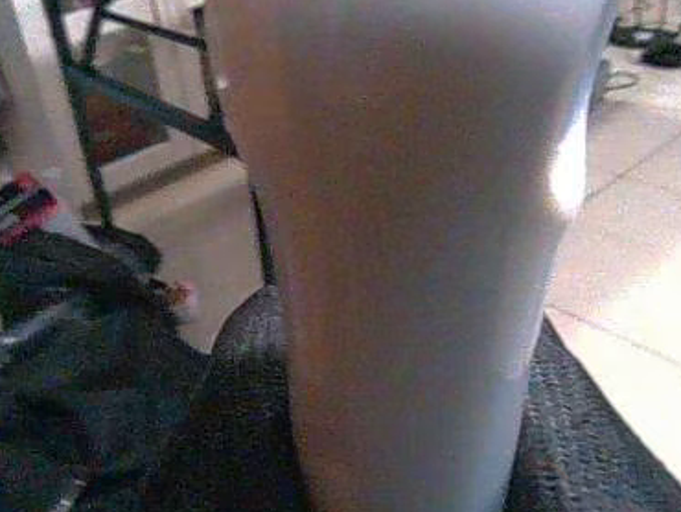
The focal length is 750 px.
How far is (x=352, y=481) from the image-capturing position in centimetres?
5.8

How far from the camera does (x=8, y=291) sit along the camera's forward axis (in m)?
1.046

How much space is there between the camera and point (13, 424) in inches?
32.38

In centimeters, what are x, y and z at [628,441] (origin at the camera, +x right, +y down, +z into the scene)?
(2.6, 1.7, 6.8)

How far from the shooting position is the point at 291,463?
63 mm

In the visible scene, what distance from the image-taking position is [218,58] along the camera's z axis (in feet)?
0.219

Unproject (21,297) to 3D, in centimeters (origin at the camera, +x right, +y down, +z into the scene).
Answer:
(-44.6, 5.9, 103.3)

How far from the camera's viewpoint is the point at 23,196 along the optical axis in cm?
105.7

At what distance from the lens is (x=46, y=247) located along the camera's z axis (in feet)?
3.459

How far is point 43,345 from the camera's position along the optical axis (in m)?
0.960

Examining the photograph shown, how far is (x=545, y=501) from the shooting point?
0.210 feet

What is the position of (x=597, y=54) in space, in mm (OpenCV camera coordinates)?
(22, -17, 65)

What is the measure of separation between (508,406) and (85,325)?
97.9 cm
